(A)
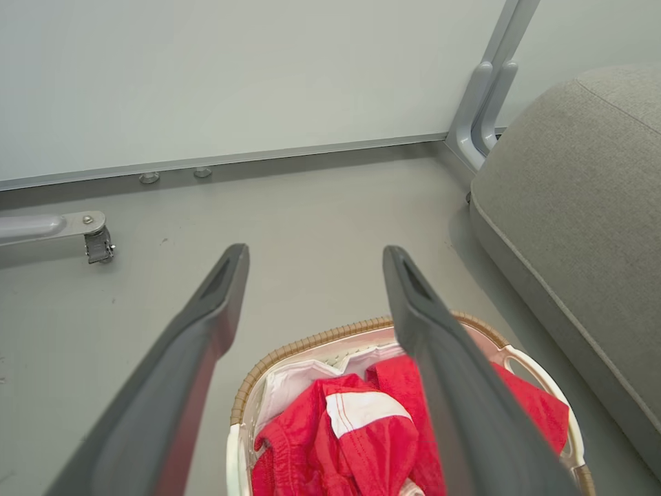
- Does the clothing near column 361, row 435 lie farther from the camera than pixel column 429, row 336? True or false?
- true
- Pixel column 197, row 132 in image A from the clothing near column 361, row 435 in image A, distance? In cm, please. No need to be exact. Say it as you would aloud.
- fifty-six centimetres
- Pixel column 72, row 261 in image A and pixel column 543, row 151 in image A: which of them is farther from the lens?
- pixel column 72, row 261 in image A
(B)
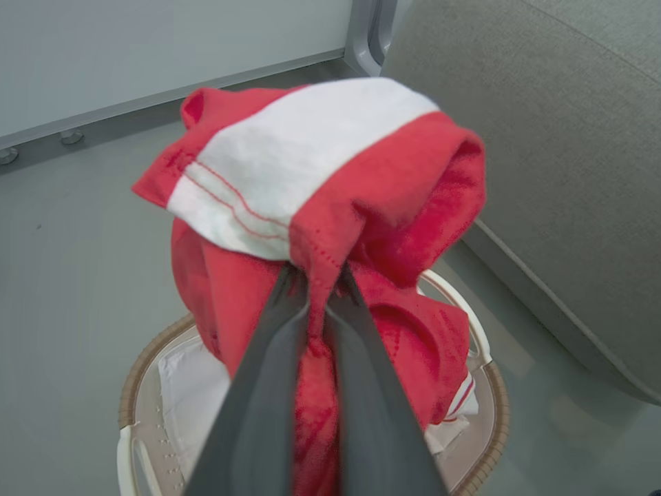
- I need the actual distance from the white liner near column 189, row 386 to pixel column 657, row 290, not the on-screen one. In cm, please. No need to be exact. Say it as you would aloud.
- forty-six centimetres
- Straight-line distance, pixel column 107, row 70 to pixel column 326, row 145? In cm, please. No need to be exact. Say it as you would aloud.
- fifty-nine centimetres
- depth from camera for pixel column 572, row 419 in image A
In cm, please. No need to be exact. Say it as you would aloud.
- thirty-one centimetres
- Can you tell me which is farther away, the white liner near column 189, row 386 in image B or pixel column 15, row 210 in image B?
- pixel column 15, row 210 in image B
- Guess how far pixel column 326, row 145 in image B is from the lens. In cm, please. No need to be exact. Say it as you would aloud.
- ten centimetres
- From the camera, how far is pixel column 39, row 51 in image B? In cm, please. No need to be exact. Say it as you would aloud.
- forty-three centimetres
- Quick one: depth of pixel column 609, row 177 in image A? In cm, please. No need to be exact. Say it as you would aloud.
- forty centimetres
